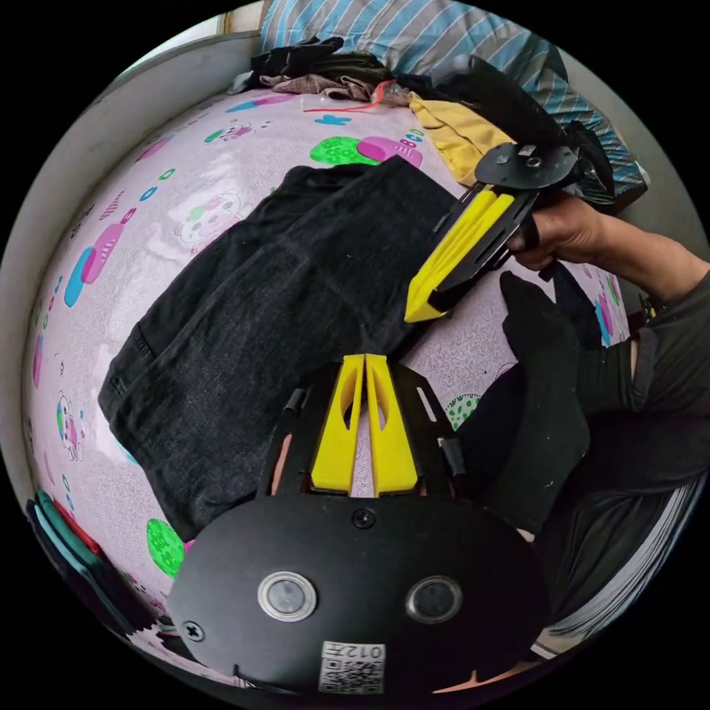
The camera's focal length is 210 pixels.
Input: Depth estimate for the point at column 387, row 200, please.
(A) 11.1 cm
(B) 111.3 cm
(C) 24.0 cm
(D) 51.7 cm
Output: C
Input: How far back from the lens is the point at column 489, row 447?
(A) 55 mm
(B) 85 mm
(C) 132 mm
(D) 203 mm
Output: D
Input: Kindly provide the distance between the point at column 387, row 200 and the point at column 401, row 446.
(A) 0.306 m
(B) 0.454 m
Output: A
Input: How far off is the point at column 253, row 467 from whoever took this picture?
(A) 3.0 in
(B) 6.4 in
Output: B
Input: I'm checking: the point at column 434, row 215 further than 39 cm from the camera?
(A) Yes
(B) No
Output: B
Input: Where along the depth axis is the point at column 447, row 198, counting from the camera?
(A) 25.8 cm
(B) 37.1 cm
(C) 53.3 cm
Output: A
